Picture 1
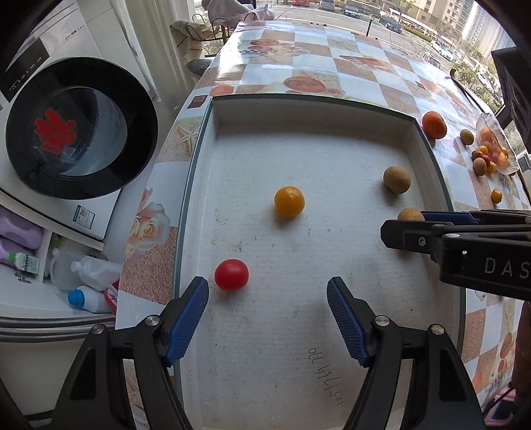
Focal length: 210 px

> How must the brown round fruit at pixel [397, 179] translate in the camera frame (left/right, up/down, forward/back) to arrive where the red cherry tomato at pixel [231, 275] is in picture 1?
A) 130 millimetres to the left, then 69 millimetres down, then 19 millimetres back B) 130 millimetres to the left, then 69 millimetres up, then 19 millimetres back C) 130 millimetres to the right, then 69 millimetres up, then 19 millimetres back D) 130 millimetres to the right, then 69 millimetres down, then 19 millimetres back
A
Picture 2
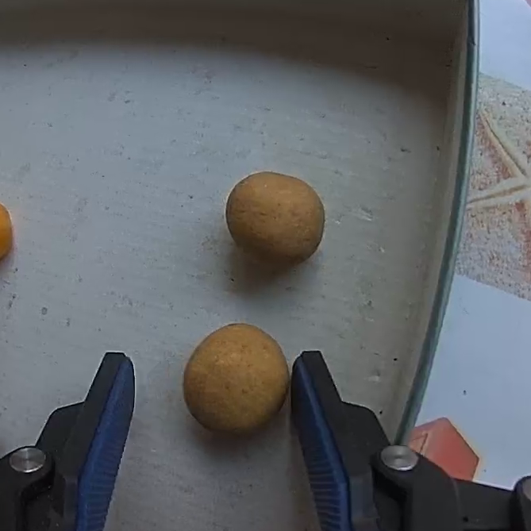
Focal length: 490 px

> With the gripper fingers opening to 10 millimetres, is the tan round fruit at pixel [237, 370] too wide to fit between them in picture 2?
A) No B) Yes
B
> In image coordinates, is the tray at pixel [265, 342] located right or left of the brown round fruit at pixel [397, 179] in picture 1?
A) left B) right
A
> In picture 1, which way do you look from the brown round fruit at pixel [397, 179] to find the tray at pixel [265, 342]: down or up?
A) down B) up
A
